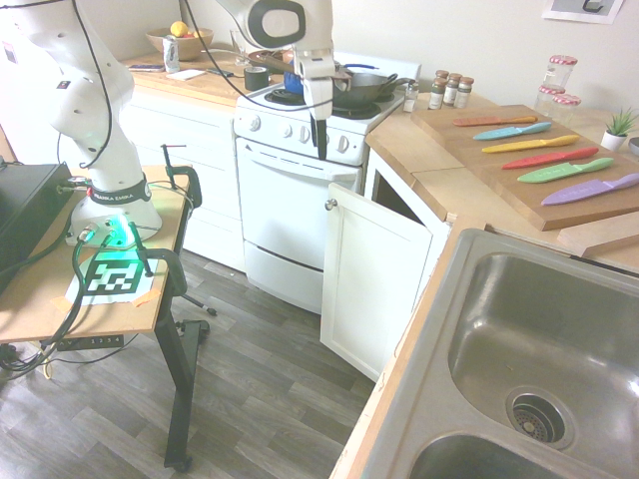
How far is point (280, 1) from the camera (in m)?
0.727
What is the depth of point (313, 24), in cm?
76.5
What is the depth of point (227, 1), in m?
0.802
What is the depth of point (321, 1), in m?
0.753
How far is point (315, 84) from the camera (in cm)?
77.6
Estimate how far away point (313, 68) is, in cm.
76.7
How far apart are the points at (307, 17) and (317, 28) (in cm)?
2.7
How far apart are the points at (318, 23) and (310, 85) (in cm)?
11.9
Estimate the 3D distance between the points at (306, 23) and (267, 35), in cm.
8.2
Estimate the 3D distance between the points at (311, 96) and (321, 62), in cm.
7.0
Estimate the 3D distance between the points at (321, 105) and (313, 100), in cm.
2.0
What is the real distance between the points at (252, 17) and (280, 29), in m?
0.055
